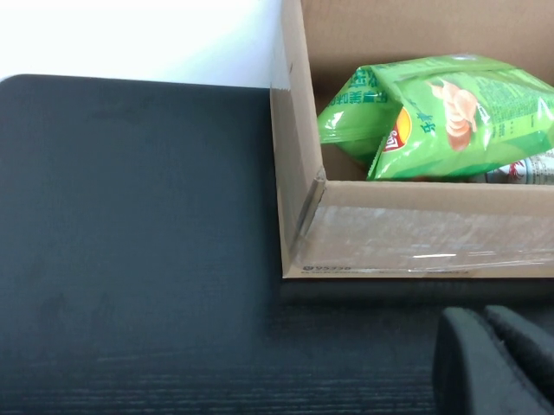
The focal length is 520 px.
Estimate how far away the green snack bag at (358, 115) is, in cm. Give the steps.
Actual size ≈ 5.4 cm
Opposite edges: (340, 147), (378, 82)
Size in the image = √((378 − 340)² + (147 − 82)²) = 75 px
Depth = focal length × actual size ÷ size in the image = 520 × 5.4 ÷ 75 = 37.4 cm
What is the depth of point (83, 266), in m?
0.425
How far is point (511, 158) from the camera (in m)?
0.383
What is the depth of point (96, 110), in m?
0.515
